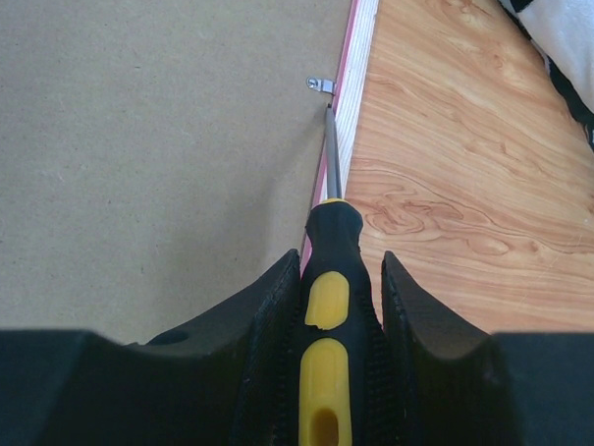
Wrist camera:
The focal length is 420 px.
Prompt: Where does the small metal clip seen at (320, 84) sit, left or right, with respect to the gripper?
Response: left

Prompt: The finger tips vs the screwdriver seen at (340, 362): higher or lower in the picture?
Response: higher

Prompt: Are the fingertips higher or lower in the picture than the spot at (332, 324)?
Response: higher

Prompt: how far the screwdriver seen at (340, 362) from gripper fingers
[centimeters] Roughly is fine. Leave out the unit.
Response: 5

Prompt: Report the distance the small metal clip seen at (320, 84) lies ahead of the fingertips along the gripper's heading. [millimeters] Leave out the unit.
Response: 130

